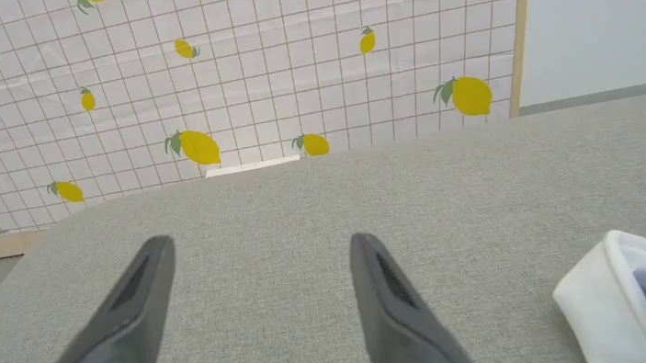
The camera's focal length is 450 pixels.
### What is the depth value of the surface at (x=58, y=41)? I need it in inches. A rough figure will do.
32 in or so.

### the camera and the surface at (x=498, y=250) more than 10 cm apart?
Yes

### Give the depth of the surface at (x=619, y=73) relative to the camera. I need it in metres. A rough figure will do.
The camera is 1.23 m from the surface at (x=619, y=73).

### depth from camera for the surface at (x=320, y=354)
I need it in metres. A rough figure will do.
The camera is 0.25 m from the surface at (x=320, y=354).

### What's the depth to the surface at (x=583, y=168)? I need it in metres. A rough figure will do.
It's 0.38 m away.

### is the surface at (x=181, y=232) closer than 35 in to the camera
Yes

